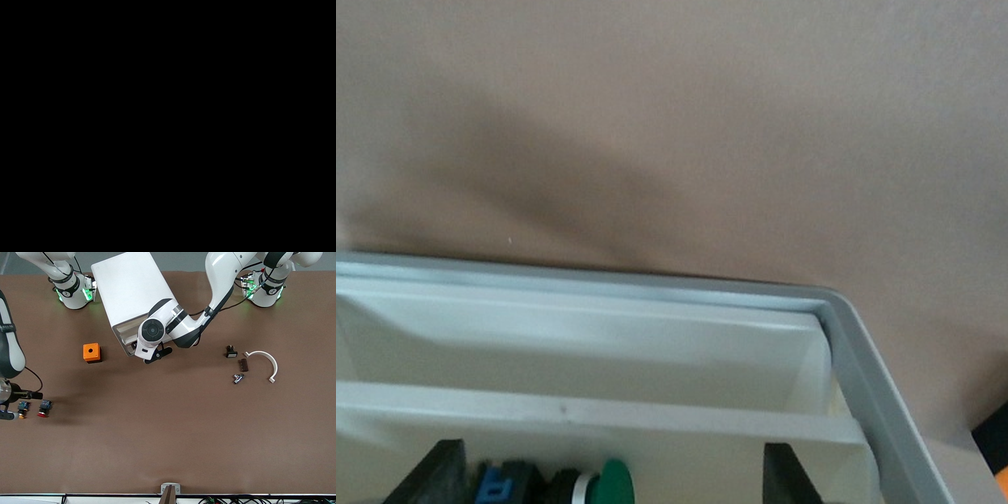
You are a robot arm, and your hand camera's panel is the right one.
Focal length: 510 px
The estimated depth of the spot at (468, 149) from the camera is 0.230 meters.
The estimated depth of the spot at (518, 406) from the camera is 0.191 meters.
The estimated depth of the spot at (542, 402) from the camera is 0.193 meters.
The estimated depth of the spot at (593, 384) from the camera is 0.273 meters.
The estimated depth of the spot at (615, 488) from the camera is 0.198 meters.
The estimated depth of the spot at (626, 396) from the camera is 0.279 meters.
